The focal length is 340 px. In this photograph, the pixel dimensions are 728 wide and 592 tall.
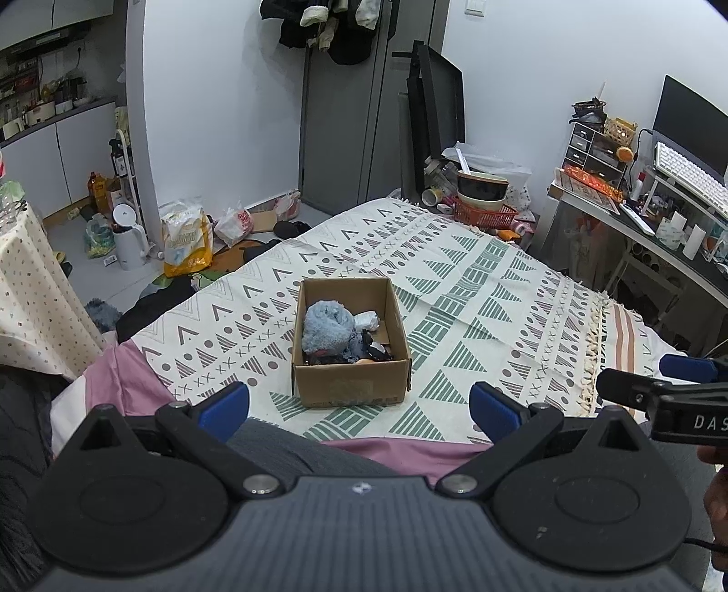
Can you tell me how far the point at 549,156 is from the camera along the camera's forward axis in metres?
1.037

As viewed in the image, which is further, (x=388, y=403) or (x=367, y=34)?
(x=367, y=34)

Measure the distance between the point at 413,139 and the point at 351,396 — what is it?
90.3 centimetres

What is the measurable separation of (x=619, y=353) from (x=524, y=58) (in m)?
1.058

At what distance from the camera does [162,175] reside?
1.196 metres

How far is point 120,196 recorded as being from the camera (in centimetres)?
142.0

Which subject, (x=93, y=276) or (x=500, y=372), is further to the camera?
(x=93, y=276)

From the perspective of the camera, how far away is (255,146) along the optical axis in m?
1.535

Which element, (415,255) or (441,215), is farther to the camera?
(441,215)

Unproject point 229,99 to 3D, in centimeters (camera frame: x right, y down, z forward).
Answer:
(-59.9, -93.2, 125.9)

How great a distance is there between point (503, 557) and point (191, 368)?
55.5 centimetres

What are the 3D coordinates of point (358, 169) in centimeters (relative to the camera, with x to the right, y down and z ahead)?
(-0.8, -68.6, 164.9)

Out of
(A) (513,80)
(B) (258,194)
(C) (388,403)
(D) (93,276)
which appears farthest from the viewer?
(B) (258,194)

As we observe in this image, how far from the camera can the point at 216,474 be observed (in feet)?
0.198

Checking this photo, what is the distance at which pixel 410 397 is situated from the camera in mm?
489

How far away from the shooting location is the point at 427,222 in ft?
3.023

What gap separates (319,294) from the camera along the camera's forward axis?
579 millimetres

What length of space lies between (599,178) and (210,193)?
1615 mm

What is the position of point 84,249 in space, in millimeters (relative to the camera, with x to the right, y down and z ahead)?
(-1525, -296, 1398)

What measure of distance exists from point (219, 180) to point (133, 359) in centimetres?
122.5

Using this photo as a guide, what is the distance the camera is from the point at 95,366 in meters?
0.452

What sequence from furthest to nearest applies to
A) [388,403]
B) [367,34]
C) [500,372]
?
[367,34]
[500,372]
[388,403]

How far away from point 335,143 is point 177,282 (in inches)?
42.23
